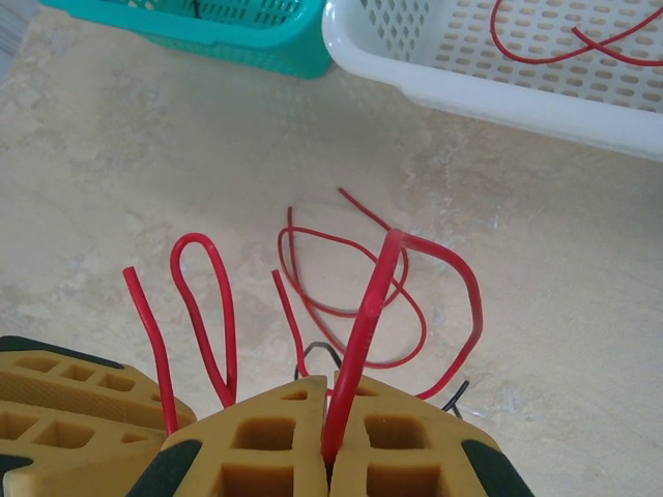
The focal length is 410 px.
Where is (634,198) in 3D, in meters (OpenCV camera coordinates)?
(0.202, -0.032, 0.268)

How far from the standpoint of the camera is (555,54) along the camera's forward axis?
11.46 inches

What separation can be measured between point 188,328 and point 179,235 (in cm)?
8.3

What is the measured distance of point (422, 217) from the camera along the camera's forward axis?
0.306 m

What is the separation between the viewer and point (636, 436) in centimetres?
24.7

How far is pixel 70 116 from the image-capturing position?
43.2cm

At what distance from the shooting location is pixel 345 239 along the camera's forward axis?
1.052 feet

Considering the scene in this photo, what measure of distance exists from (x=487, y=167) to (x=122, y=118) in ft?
1.150

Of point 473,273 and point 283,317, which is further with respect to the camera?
point 283,317

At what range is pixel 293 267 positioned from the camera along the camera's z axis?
0.325m

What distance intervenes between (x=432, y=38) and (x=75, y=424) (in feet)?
1.094

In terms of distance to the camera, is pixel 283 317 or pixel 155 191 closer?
pixel 283 317

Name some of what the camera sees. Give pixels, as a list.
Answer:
- red cable [538,61]

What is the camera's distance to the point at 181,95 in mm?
393

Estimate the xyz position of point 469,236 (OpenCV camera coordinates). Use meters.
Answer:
(0.102, -0.007, 0.294)

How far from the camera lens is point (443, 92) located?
20.9cm

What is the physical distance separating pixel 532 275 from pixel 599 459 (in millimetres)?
118

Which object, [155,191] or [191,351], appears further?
[155,191]
